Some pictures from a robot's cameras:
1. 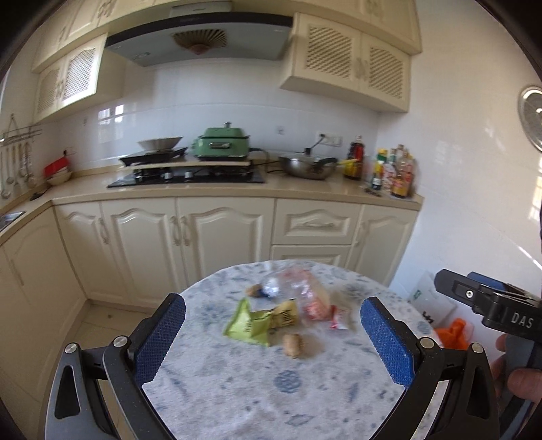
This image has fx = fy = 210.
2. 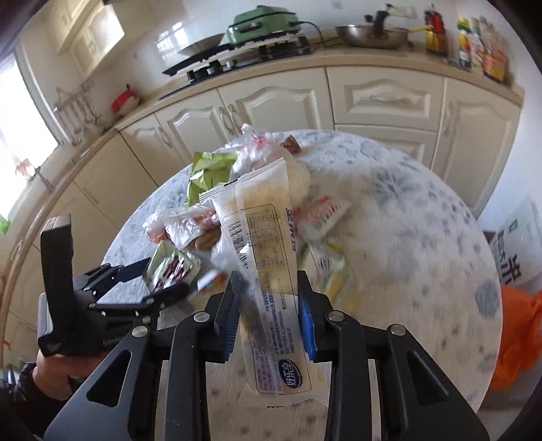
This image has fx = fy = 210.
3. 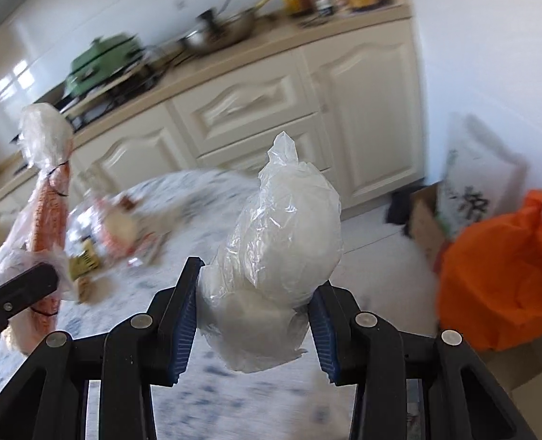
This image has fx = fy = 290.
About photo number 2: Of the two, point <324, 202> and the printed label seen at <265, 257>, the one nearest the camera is the printed label seen at <265, 257>.
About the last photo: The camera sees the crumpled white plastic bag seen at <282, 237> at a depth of 8.0 cm.
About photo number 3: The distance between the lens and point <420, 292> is 91.3 cm.
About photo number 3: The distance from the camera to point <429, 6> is 58.0 cm.
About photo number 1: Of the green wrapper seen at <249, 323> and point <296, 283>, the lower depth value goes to the green wrapper seen at <249, 323>.
